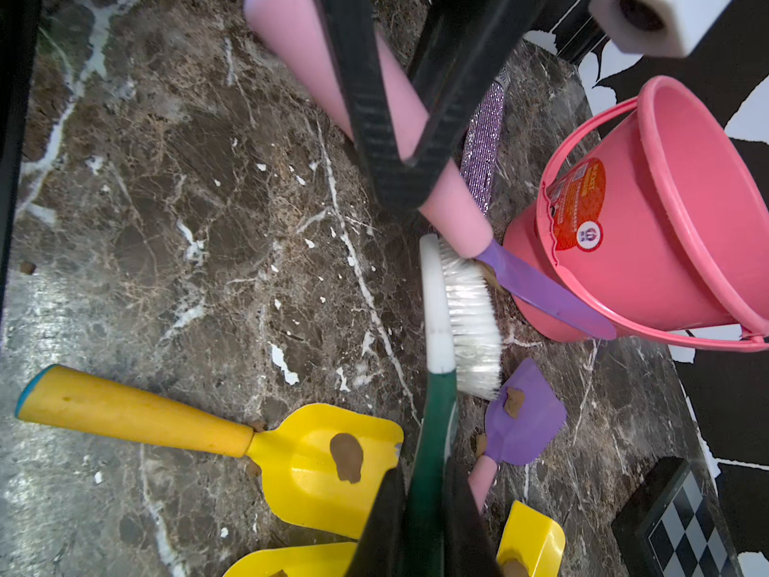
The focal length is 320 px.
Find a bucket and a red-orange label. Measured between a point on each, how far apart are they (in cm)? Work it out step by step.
Bucket: pixel (651, 231), depth ≈ 22.6 cm
Red-orange label: pixel (575, 193), depth ≈ 28.4 cm
Offset across the image ≈ 4.9 cm
Depth offset = 28.4 - 22.6 = 5.8 cm
Straight-line distance = sqrt(offset across the image^2 + depth offset^2) = sqrt(4.9^2 + 5.8^2) = 7.6 cm
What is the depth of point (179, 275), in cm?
21.6
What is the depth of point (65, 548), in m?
0.16
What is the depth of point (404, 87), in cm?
9.1
